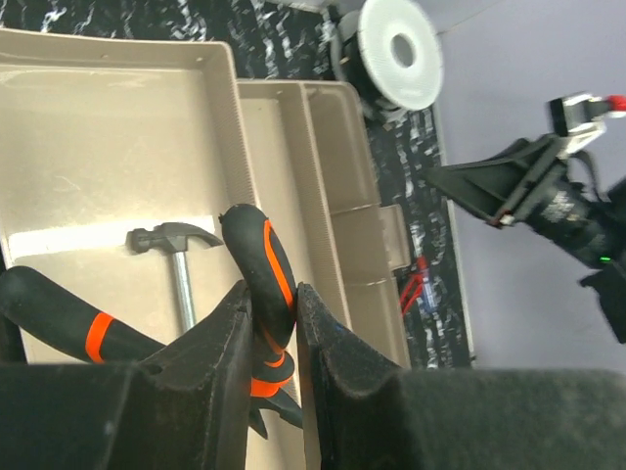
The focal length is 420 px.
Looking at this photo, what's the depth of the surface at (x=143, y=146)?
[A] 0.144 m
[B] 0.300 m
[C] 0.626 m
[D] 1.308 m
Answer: B
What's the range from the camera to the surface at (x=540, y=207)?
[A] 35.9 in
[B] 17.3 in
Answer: B
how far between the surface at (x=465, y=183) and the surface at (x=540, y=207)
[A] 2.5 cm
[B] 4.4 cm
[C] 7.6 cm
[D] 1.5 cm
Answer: C
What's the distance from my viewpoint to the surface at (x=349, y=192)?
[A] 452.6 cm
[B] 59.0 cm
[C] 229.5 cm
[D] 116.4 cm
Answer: B
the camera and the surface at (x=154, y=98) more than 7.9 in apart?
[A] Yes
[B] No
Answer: A
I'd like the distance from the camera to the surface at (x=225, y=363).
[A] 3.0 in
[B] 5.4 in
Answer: A
